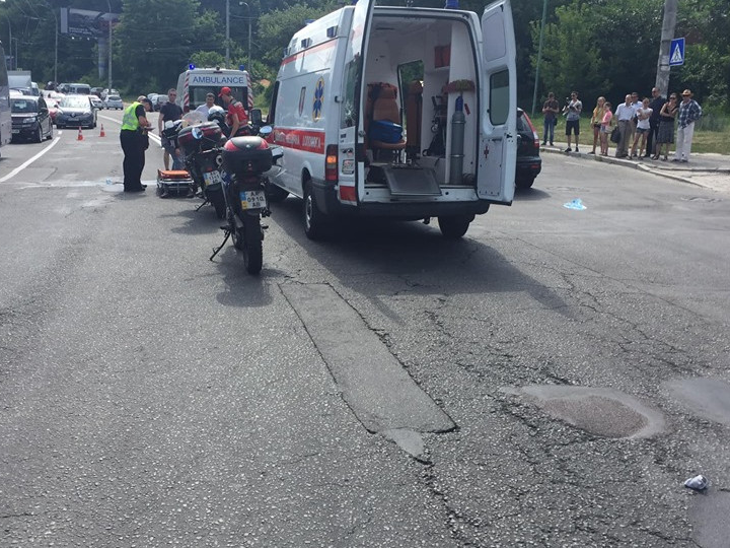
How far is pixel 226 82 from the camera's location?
26.6 meters

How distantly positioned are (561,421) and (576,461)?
0.52m

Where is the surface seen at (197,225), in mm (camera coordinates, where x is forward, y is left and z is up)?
(11430, 2269, 651)

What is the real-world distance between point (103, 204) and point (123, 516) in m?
10.3

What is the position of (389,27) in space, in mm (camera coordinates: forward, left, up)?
(11520, -332, 3316)

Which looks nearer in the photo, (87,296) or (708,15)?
(87,296)

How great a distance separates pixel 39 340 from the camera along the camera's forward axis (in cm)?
609

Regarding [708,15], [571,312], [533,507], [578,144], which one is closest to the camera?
[533,507]

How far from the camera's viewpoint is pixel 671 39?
905 inches

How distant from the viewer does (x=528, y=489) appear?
4010 millimetres

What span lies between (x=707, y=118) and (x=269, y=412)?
3496cm

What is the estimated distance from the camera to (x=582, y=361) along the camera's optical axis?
19.3 feet

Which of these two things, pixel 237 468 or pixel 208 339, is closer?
pixel 237 468

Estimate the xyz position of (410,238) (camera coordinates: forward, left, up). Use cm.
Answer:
(1067, -56, 44)

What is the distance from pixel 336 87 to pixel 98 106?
58.9 meters

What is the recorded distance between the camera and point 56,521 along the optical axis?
360 cm

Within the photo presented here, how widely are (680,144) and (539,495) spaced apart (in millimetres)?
19763

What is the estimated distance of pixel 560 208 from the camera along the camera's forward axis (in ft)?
46.8

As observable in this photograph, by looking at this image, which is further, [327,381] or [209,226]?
[209,226]

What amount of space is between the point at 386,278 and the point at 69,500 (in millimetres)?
4913

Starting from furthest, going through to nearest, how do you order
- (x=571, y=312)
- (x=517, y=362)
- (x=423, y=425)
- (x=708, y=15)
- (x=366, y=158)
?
(x=708, y=15) → (x=366, y=158) → (x=571, y=312) → (x=517, y=362) → (x=423, y=425)

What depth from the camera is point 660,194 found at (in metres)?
16.8

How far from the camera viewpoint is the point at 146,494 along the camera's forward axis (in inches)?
152
